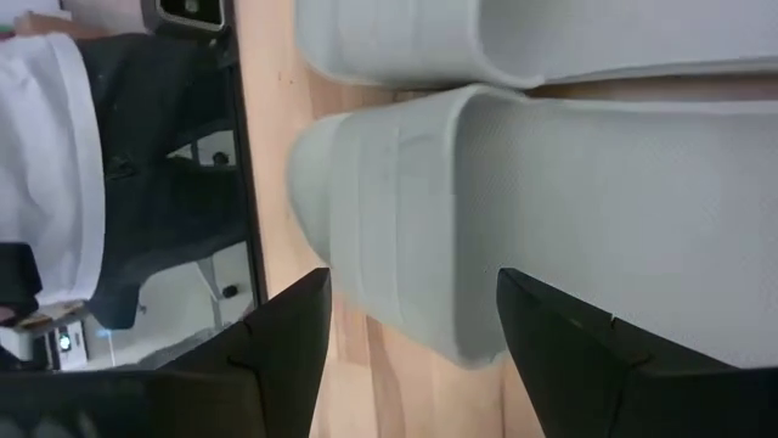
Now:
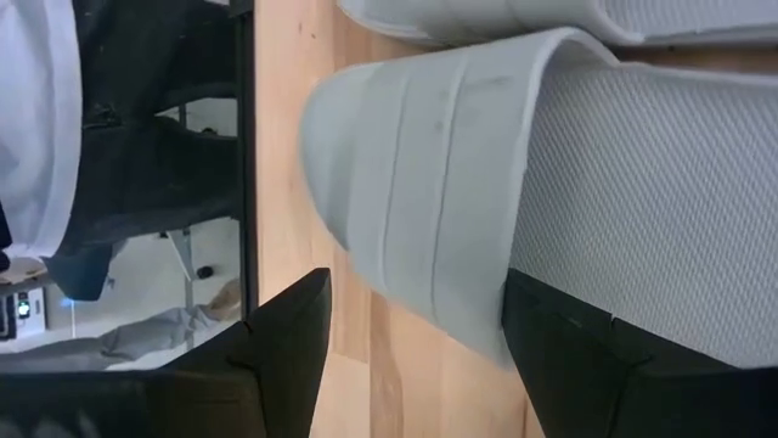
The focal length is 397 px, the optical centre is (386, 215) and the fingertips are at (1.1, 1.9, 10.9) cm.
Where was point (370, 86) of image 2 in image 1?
[336, 139]
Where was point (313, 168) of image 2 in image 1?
[300, 204]
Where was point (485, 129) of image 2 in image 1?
[418, 175]
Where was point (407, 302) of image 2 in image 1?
[382, 315]
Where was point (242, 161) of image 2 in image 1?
[243, 193]
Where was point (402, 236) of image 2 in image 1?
[371, 260]
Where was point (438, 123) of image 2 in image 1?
[386, 174]
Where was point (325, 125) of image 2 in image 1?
[304, 165]
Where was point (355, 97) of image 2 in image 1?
[325, 142]
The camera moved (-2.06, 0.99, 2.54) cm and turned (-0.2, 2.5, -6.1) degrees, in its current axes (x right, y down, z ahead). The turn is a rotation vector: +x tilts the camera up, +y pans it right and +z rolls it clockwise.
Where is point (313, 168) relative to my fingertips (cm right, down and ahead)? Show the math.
Same point in image 1: (300, 204)
Lens distortion: small
With the camera's turn undone = (300, 204) rotated by (0.2, -2.5, 6.1) degrees = (283, 192)
Shift in x = 283 − 313 = -30 px
Pixels from centre = 283 − 386 = -103 px
Depth = (focal length × move right − pixels from centre × move ahead) ÷ shift = (397 × (-2.06) − (-103) × 2.54) ÷ (-30) = (-817.82 − (-261.62)) ÷ (-30) = -556.2 ÷ (-30) = 18.5 cm
Right of the camera = (x − centre x) × depth ÷ focal length = (313 − 386) × 18.5 ÷ 397 = -3.4 cm
Down from the camera = (y − centre y) × depth ÷ focal length = (168 − 215) × 18.5 ÷ 397 = -2.2 cm
From the fingertips = (right, down, depth) − fingertips = (-3.4, -2.2, 18.5) − (1.1, 1.9, 10.9) = (-4.5, -4.1, 7.6) cm
Between the fingers? no
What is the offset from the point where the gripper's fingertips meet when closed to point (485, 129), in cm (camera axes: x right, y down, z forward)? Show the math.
Same point in image 1: (418, 175)
Lens distortion: small
With the camera's turn undone = (418, 175) rotated by (0.2, -2.5, 6.1) degrees = (405, 176)
Shift in x = 405 − 485 = -80 px
Pixels from centre = 405 − 386 = 19 px
Depth = (focal length × move right − pixels from centre × move ahead) ÷ shift = (397 × (-2.06) − 19 × 2.54) ÷ (-80) = (-817.82 − 48.26) ÷ (-80) = -866.08 ÷ (-80) = 10.8 cm
Right of the camera = (x − centre x) × depth ÷ focal length = (485 − 386) × 10.8 ÷ 397 = 2.7 cm
Down from the camera = (y − centre y) × depth ÷ focal length = (129 − 215) × 10.8 ÷ 397 = -2.3 cm
From the fingertips = (right, down, depth) − fingertips = (2.7, -2.3, 10.8) − (1.1, 1.9, 10.9) = (1.6, -4.2, -0.1) cm
Between the fingers? no
